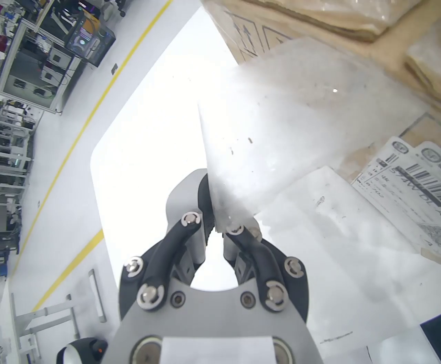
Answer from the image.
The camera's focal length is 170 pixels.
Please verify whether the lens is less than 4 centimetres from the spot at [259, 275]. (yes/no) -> No
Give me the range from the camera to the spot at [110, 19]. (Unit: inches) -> Approx. 82.9 inches
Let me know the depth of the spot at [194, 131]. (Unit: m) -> Approx. 0.290 metres
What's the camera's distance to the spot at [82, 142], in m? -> Approx. 1.944 metres
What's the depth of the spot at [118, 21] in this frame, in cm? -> Approx. 193.3 centimetres
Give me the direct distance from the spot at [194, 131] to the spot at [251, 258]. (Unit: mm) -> Approx. 255 millimetres
